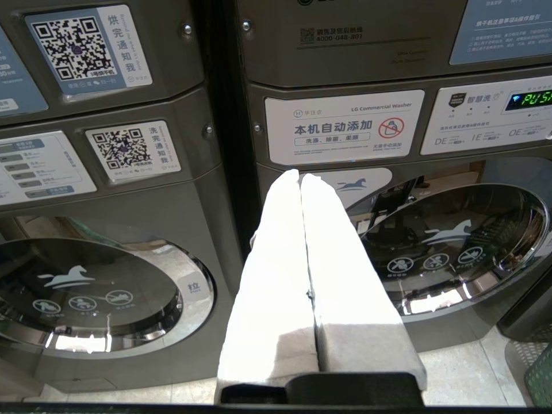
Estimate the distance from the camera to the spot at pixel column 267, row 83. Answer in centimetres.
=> ~44.9 cm
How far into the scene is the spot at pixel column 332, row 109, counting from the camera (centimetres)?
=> ~47.3 cm
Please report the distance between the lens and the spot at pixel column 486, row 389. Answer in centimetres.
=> ~115.1 cm
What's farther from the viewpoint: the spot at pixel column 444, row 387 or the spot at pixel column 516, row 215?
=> the spot at pixel column 444, row 387
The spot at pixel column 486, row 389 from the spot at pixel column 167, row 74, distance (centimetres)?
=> ~126.2 cm
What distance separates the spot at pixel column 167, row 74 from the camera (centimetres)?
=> ~42.7 cm
